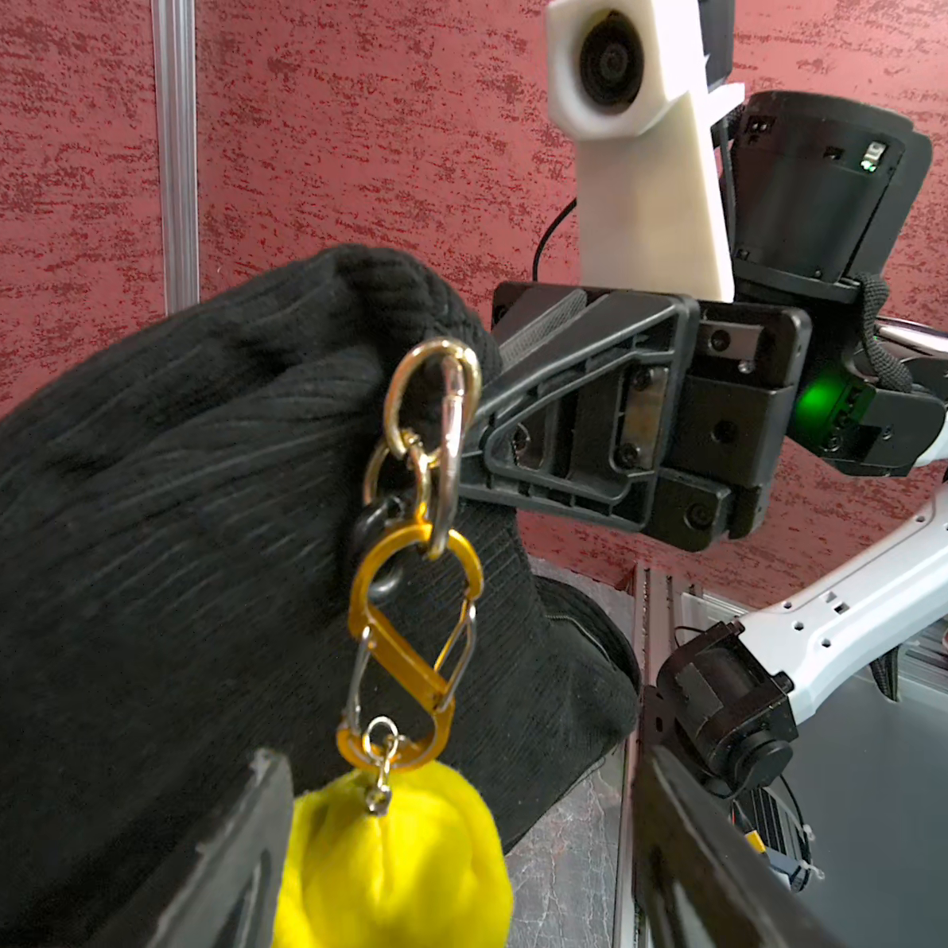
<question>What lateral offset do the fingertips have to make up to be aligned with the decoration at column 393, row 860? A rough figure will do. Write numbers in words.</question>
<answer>twelve millimetres to the left</answer>
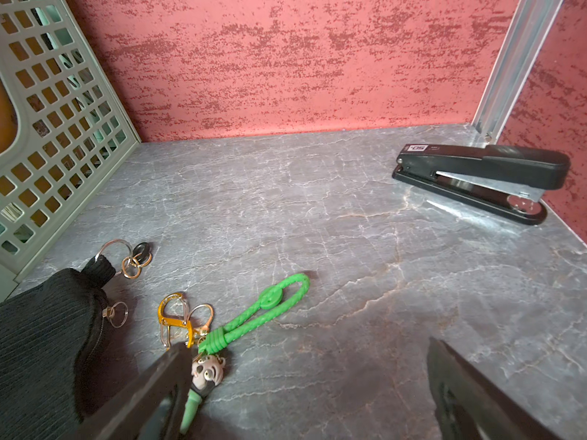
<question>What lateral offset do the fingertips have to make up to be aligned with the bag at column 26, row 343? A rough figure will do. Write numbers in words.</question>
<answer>one hundred eighty-eight millimetres to the left</answer>
